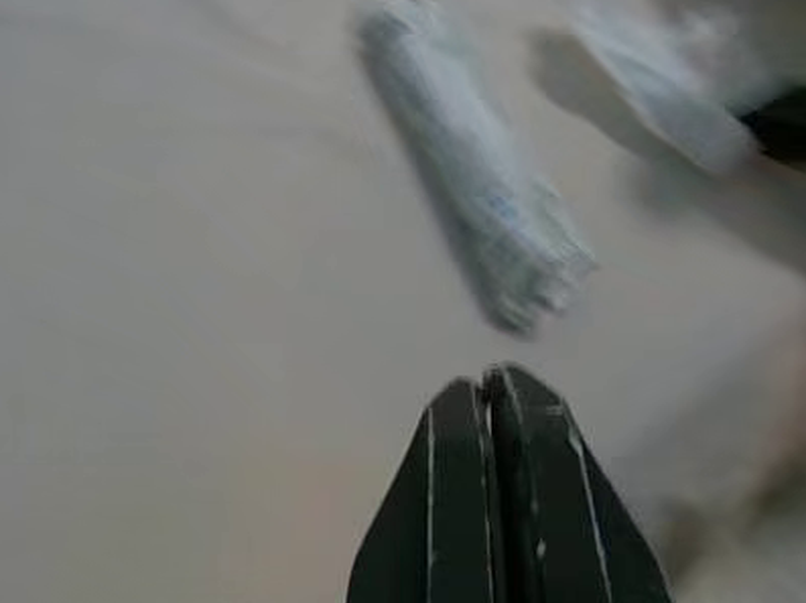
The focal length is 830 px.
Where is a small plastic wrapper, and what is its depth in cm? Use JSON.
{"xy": [526, 252], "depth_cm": 24.7}
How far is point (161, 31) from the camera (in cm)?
31.9
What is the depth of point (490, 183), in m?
0.260
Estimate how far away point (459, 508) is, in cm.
7.8
